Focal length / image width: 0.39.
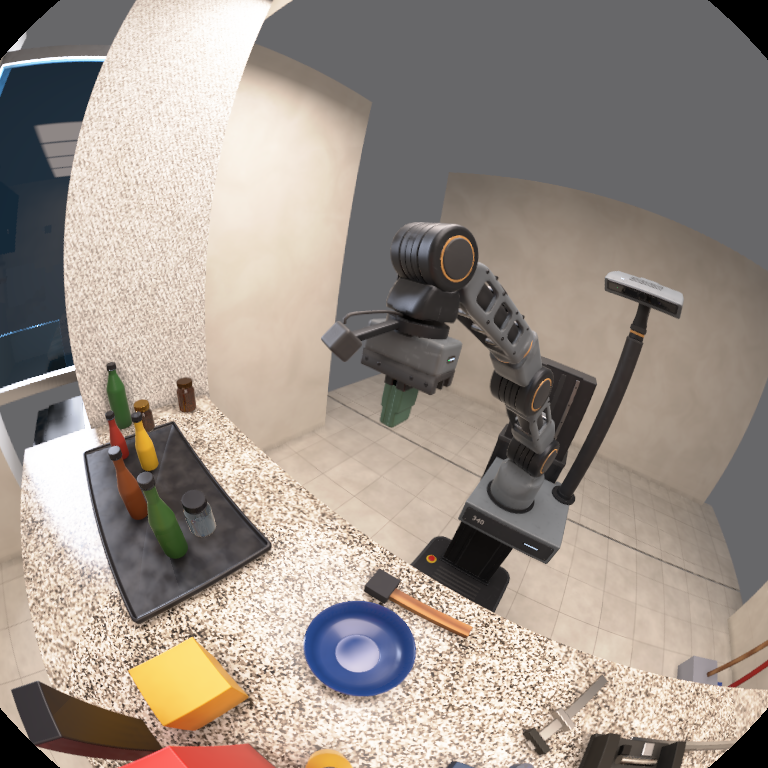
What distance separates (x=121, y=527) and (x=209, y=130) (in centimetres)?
115.5

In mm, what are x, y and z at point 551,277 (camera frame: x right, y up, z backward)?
(1739, 1106, -2682)

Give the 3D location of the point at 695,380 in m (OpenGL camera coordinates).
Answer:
(3.169, 0.036, -1.910)

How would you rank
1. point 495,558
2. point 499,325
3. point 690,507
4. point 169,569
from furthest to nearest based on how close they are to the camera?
1. point 690,507
2. point 495,558
3. point 169,569
4. point 499,325

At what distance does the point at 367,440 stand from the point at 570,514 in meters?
1.804

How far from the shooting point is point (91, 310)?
581mm

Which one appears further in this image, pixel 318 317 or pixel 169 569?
pixel 318 317

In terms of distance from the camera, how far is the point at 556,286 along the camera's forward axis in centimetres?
267.6

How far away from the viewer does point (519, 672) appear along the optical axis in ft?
1.081

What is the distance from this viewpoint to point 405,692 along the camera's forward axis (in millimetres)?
305

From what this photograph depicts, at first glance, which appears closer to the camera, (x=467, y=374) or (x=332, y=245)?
(x=332, y=245)

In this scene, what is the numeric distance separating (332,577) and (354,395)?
2750mm

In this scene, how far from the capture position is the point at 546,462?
0.679 m

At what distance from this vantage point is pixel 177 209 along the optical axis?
686 millimetres

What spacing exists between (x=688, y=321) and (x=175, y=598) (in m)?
3.828

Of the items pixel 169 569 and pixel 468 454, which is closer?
pixel 169 569

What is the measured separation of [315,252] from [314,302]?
1.151 ft

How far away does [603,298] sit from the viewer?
240.1 cm

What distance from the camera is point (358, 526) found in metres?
1.673

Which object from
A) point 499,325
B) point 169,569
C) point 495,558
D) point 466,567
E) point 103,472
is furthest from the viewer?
point 466,567

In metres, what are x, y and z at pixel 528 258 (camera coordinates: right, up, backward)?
(1.532, 1.330, -2.772)

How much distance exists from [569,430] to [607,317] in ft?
8.048

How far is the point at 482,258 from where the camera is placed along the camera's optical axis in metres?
3.077
